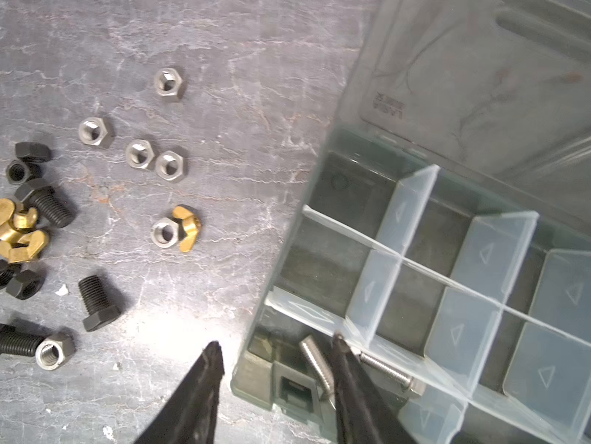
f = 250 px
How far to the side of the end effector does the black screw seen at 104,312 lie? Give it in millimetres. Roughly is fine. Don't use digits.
left: one hundred forty-three millimetres
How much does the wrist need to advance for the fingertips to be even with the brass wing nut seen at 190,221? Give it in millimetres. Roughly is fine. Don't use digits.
one hundred twenty-nine millimetres
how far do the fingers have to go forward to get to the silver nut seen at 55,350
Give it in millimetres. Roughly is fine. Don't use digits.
eighty-six millimetres
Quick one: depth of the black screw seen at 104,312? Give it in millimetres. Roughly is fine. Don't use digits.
two hundred seven millimetres
